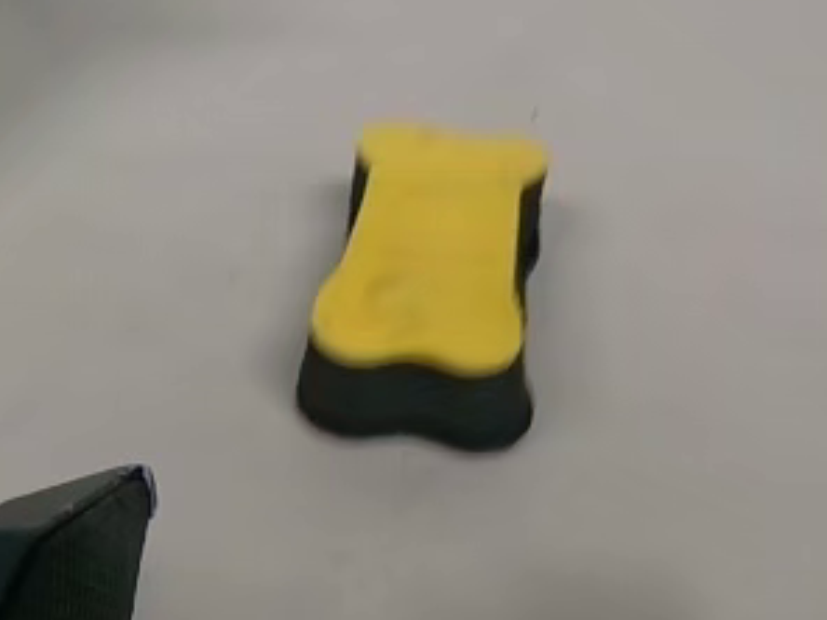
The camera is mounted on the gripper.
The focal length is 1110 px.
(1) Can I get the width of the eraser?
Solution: For the eraser, the width is 3.2 cm.
